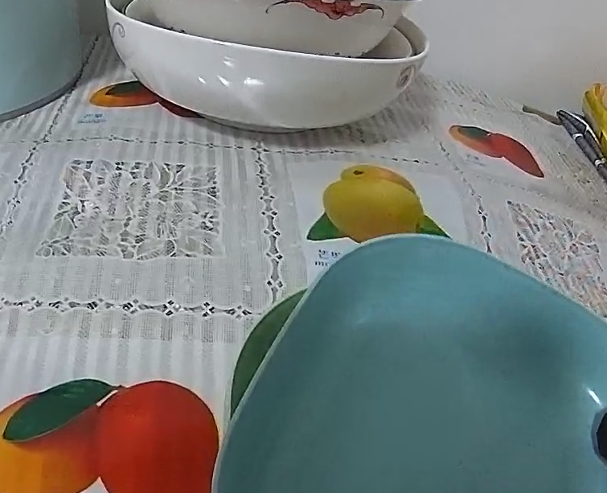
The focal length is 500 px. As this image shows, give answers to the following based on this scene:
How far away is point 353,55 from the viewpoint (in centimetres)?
27.3

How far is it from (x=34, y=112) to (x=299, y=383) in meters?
0.256

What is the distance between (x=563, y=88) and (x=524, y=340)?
1.425 feet

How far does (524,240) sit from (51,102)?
0.306m

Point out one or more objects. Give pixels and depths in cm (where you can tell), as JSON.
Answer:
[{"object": "green plate", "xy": [261, 337]}, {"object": "white bowl", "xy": [252, 76], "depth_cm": 23.1}, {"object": "light blue plate", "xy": [445, 445], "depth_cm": 14.5}, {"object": "table", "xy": [108, 220], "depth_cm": 21.5}]

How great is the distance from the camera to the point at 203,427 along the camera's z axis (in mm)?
156

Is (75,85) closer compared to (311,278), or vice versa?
(311,278)

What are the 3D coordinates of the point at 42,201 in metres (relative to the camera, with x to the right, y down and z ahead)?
(-0.123, -0.028, 0.217)

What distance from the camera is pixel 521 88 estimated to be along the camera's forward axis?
47.2cm

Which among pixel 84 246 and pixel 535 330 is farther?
pixel 84 246

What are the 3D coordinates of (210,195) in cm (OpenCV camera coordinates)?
(-4.5, -2.6, 24.1)

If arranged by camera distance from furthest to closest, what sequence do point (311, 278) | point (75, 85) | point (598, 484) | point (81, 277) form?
point (75, 85)
point (311, 278)
point (81, 277)
point (598, 484)

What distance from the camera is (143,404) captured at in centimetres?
15.7

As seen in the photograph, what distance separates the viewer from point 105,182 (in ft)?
0.767

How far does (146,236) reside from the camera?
212mm

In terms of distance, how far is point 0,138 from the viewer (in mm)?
251

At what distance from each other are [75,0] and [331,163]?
20.6 cm

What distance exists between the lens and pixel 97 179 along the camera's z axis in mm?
234
